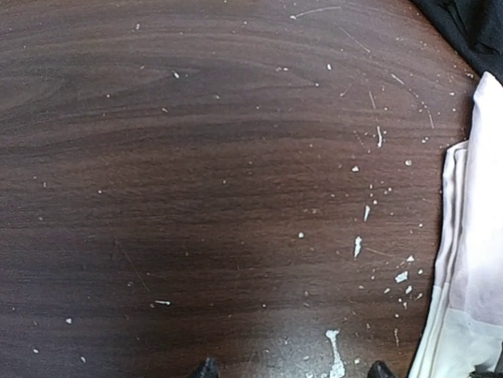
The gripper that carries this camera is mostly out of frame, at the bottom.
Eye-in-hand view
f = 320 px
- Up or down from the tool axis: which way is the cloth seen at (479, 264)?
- down
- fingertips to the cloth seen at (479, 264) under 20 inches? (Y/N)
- Y
